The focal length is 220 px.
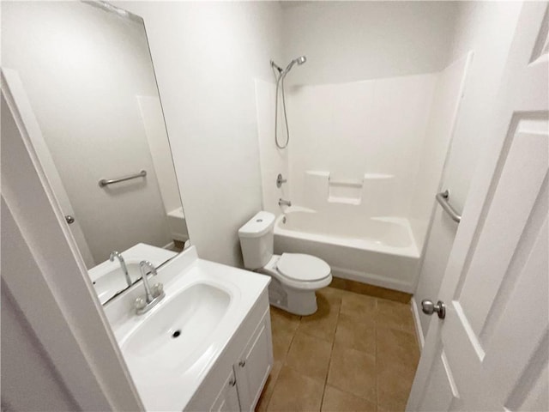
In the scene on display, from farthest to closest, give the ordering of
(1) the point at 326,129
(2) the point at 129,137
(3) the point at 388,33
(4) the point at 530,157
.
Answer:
(1) the point at 326,129 > (3) the point at 388,33 > (2) the point at 129,137 > (4) the point at 530,157

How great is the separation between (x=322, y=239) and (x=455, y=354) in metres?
1.43

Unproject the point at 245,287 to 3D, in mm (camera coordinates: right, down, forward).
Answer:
(-130, 371, 998)

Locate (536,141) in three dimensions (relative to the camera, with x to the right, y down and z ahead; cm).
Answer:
(48, -12, 41)

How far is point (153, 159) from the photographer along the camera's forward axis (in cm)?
97

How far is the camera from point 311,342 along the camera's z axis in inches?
61.5

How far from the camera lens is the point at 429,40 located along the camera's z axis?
70.5 inches

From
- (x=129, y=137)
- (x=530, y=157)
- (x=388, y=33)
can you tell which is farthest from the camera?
(x=388, y=33)

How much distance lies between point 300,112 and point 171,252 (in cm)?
196

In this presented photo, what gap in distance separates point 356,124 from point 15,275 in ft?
8.09

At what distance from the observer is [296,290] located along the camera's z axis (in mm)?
1673

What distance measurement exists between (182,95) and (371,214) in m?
2.14

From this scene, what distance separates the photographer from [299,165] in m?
2.60

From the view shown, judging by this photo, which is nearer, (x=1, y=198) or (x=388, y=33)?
(x=1, y=198)

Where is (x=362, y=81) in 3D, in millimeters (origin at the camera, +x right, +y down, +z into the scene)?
(829, -1177, 2080)

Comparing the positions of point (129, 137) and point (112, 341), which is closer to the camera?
point (112, 341)

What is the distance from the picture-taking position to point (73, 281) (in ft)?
0.93

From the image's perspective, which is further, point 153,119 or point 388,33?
point 388,33

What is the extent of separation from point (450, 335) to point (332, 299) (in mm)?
1352

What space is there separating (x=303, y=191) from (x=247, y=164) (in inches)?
45.7

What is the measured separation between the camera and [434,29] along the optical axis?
1.75 metres

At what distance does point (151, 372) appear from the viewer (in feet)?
2.28

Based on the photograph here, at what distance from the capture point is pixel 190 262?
3.84 ft
